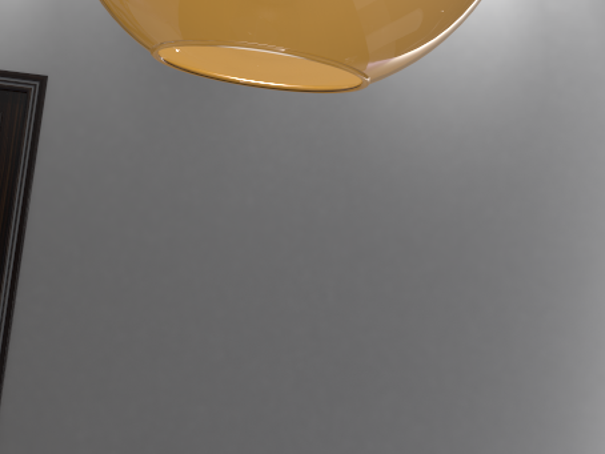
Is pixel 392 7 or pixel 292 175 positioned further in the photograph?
pixel 292 175

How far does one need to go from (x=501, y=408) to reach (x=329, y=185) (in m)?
1.11

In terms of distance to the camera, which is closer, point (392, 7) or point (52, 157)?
point (392, 7)

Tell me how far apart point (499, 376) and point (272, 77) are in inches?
151

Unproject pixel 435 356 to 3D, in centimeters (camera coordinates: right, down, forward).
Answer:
(52, 52, 474)

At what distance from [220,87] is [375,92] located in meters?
0.63

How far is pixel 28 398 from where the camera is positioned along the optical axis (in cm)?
487

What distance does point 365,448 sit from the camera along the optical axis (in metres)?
4.74

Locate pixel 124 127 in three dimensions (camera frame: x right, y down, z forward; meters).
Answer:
(-0.74, -0.42, 4.90)

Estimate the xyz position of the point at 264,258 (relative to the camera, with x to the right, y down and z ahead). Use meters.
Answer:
(-0.16, 0.13, 4.82)

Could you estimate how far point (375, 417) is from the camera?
15.6 feet

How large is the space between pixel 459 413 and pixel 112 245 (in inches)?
61.5

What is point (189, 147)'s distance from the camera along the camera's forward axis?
4.87 metres

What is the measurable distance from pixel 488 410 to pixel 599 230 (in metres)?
0.82

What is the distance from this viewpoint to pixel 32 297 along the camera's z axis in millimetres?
4889

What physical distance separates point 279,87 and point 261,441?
3886 mm

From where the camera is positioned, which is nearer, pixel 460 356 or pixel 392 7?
pixel 392 7

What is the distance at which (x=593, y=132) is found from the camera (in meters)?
4.75

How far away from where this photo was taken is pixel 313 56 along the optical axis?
2.84 ft

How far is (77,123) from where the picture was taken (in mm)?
4915

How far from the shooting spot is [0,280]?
4.89 meters
